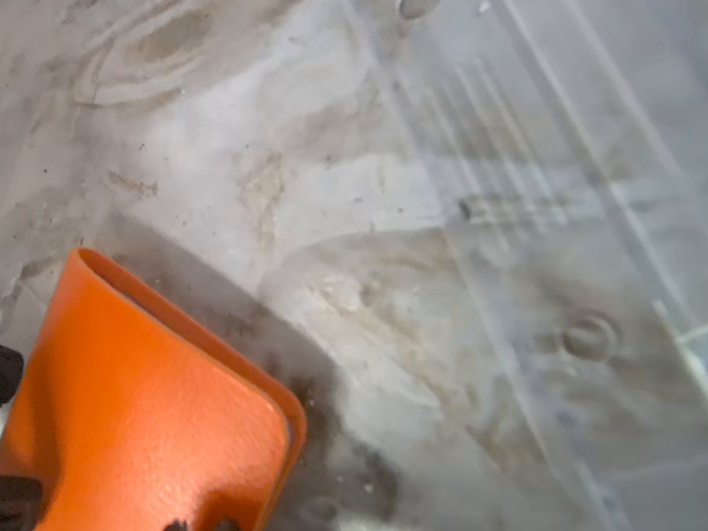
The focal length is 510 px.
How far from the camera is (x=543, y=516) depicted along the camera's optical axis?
9.1 centimetres

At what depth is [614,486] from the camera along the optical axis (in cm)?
8.9

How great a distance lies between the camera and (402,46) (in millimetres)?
103

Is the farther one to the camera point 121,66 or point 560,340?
point 121,66

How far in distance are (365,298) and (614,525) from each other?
0.155ft

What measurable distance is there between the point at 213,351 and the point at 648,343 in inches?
2.75

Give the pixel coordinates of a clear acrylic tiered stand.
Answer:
(583, 126)

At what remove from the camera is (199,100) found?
0.118m

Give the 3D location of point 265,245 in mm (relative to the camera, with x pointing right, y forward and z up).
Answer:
(-20, 109, 4)

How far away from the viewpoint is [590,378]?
9.1 centimetres

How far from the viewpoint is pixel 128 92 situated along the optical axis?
125mm

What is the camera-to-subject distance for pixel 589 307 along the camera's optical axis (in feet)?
0.300

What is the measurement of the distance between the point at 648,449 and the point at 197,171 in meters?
0.094

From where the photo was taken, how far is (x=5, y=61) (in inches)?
5.70

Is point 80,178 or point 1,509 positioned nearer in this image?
point 1,509

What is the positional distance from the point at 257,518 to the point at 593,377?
58mm

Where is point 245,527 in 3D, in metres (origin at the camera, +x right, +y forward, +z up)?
(-0.020, 0.091, -0.045)
